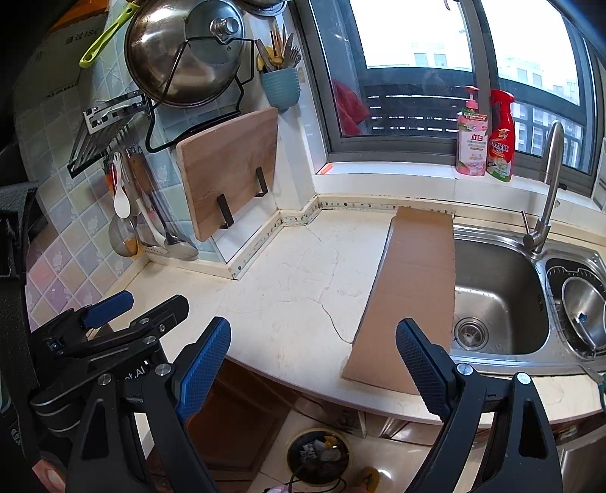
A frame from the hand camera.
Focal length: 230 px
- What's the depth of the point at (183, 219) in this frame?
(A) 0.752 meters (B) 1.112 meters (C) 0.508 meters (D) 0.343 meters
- C
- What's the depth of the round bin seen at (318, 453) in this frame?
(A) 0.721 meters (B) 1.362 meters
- A
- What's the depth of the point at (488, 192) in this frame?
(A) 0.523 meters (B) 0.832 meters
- A
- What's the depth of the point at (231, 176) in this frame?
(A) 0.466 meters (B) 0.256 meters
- A
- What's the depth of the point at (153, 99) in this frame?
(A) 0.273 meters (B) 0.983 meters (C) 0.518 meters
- A
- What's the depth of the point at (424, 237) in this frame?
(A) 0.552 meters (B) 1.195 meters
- A
